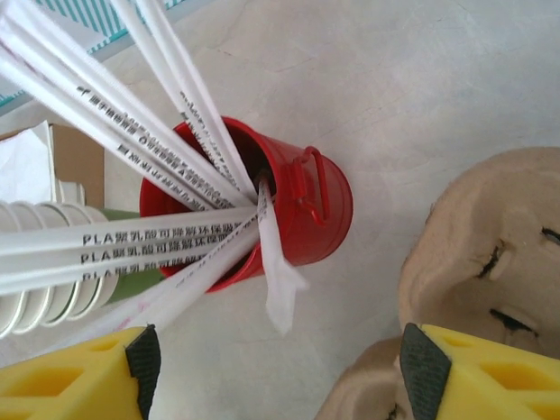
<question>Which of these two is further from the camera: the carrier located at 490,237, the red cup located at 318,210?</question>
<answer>the red cup</answer>
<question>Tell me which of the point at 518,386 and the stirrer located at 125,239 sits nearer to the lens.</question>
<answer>the point at 518,386</answer>
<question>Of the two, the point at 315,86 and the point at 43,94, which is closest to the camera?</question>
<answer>the point at 43,94</answer>
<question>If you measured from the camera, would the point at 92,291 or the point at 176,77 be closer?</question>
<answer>the point at 176,77</answer>
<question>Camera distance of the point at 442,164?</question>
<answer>~0.235m</answer>
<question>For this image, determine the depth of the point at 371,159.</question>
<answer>~0.258m</answer>
